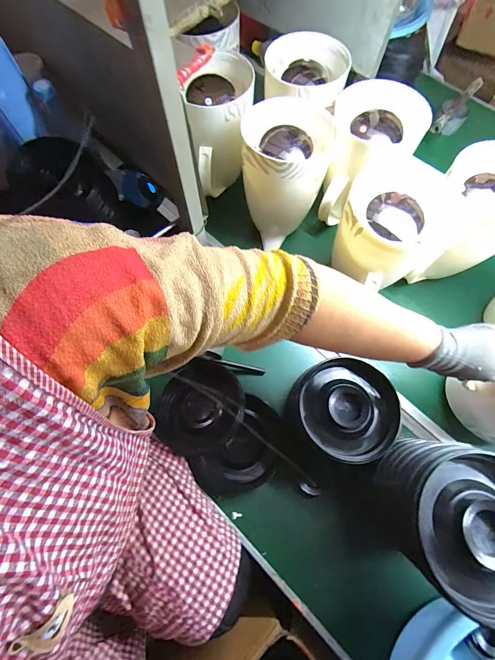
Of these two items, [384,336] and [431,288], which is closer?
[384,336]

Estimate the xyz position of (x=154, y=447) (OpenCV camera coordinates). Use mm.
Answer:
(-154, 194, 492)

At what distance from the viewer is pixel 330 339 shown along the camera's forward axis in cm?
35.2

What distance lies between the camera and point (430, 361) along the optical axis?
0.35m

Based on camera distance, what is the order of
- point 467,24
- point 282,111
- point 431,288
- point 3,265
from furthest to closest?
point 467,24 → point 431,288 → point 282,111 → point 3,265

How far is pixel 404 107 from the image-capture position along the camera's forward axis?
1.770ft

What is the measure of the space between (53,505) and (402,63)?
1.05 m

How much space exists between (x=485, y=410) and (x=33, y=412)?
610 mm

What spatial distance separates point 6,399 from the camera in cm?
16.8

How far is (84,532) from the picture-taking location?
0.27 m

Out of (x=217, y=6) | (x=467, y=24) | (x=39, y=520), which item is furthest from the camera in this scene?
(x=467, y=24)

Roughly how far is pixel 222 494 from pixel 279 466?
105 millimetres

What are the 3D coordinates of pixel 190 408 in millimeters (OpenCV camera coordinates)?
(-97, 135, 513)

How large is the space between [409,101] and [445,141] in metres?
0.50

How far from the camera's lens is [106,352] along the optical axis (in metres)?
0.21

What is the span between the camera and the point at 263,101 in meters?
0.53

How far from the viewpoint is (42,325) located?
16.9 centimetres

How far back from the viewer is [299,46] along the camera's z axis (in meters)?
0.59

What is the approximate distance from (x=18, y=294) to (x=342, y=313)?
0.27 meters

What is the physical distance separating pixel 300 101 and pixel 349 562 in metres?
0.79

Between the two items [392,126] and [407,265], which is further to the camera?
[392,126]

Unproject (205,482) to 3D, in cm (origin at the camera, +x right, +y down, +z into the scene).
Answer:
(-7.1, 25.7, 50.3)

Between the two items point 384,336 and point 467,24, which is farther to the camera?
point 467,24
